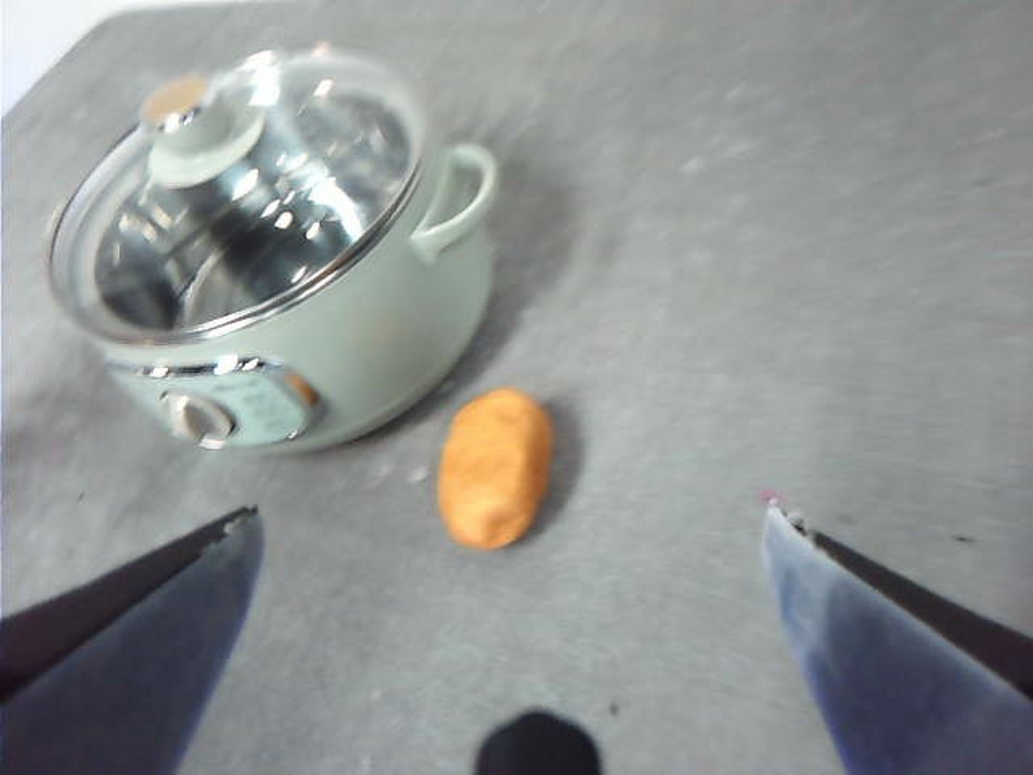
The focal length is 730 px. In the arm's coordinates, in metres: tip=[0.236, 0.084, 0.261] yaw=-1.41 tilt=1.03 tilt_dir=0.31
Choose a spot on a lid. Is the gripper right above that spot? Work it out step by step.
Lid: pixel (260, 173)
Where the gripper would land: (651, 769)
Error right in the picture ~ -0.217 m
Error up in the picture ~ 0.343 m
Picture right, in the arm's axes = (cos(yaw), sin(yaw)) = (cos(-1.41), sin(-1.41)) = (0.160, -0.987)
Picture up, in the arm's axes = (-sin(yaw), cos(yaw)) = (0.987, 0.160)
Move = error right * picture right + error up * picture up = -0.217 * (0.160, -0.987) + 0.343 * (0.987, 0.160) = (0.304, 0.269) m
New position = tip + move = (0.236, 0.084) + (0.304, 0.269) = (0.540, 0.353) m
Length of the move = sqrt(0.304**2 + 0.269**2) = 0.406 m
Lined up (within 0.02 m)? 0.406 >= 0.02, so no
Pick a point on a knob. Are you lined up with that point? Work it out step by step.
Knob: pixel (199, 418)
Where the gripper would land: (651, 769)
Error right in the picture ~ -0.224 m
Error up in the picture ~ 0.165 m
Picture right, in the arm's axes = (cos(yaw), sin(yaw)) = (cos(-1.41), sin(-1.41)) = (0.160, -0.987)
Picture up, in the arm's axes = (-sin(yaw), cos(yaw)) = (0.987, 0.160)
Move = error right * picture right + error up * picture up = -0.224 * (0.160, -0.987) + 0.165 * (0.987, 0.160) = (0.127, 0.247) m
New position = tip + move = (0.236, 0.084) + (0.127, 0.247) = (0.363, 0.331) m
Length of the move = sqrt(0.127**2 + 0.247**2) = 0.278 m
Lined up (within 0.02 m)? 0.278 >= 0.02, so no
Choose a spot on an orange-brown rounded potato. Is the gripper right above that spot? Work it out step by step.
Orange-brown rounded potato: pixel (496, 456)
Where the gripper would land: (651, 769)
Error right in the picture ~ -0.062 m
Error up in the picture ~ 0.138 m
Picture right, in the arm's axes = (cos(yaw), sin(yaw)) = (cos(-1.41), sin(-1.41)) = (0.160, -0.987)
Picture up, in the arm's axes = (-sin(yaw), cos(yaw)) = (0.987, 0.160)
Move = error right * picture right + error up * picture up = -0.062 * (0.160, -0.987) + 0.138 * (0.987, 0.160) = (0.126, 0.083) m
New position = tip + move = (0.236, 0.084) + (0.126, 0.083) = (0.362, 0.167) m
Length of the move = sqrt(0.126**2 + 0.083**2) = 0.151 m
Lined up (within 0.02 m)? 0.151 >= 0.02, so no
